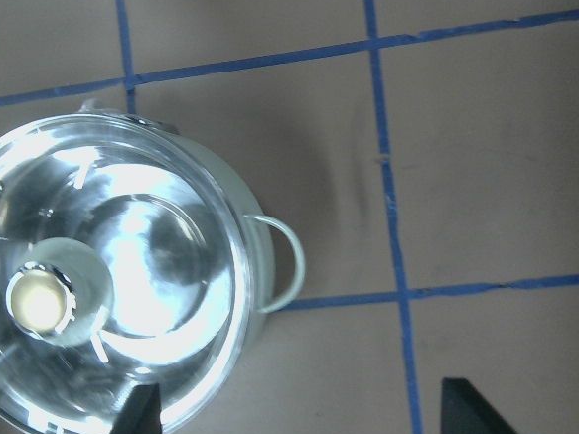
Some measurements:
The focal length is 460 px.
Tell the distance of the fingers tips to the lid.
18.6 cm.
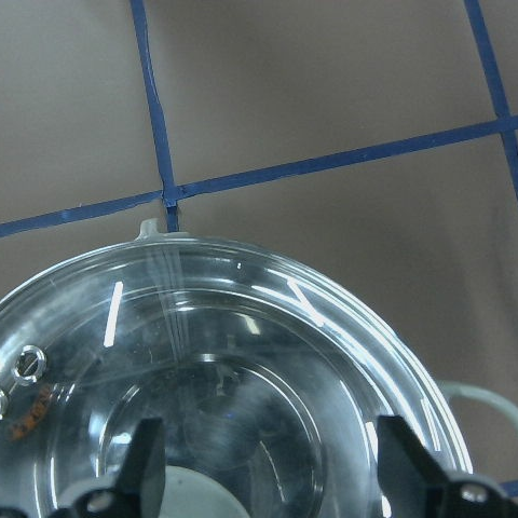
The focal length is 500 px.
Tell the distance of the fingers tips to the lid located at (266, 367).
12.6 cm.
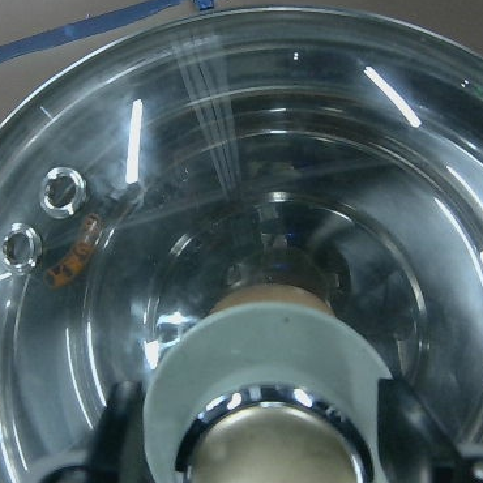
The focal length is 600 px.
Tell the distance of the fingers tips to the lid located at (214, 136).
9.9 cm.
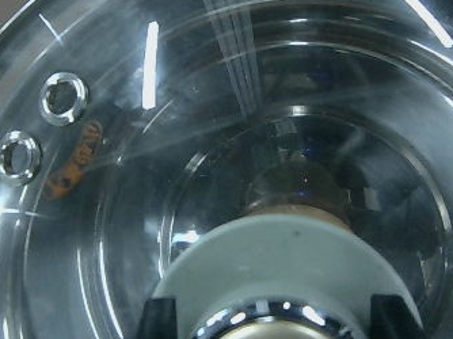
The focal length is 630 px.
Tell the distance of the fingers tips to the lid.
11.4 cm.
